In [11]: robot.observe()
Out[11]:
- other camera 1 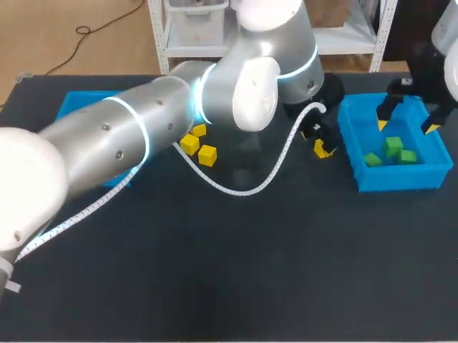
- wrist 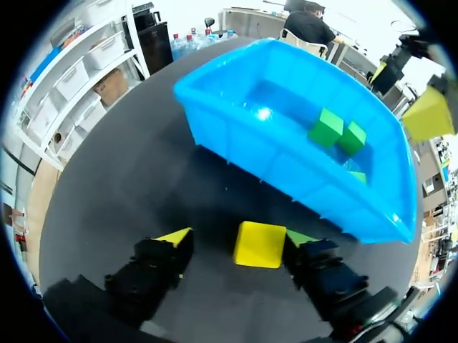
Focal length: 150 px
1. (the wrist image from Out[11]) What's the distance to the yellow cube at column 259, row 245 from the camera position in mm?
About 90 mm.
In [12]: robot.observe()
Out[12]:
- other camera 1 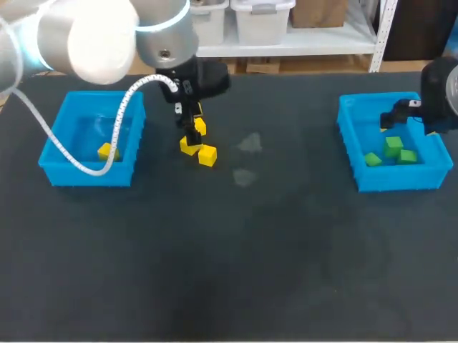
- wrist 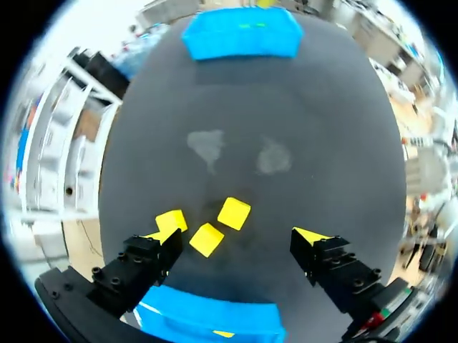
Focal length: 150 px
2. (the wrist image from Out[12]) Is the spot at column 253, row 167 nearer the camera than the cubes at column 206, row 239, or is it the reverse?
The cubes at column 206, row 239 is closer.
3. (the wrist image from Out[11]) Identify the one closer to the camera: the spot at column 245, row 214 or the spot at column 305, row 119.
Closer: the spot at column 245, row 214
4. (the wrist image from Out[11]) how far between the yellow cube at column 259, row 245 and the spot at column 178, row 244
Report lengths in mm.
Best guess: 51 mm.
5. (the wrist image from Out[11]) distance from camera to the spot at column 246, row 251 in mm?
Roughly 88 mm.
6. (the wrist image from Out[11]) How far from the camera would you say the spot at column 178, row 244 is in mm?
It's roughly 78 mm from the lens.
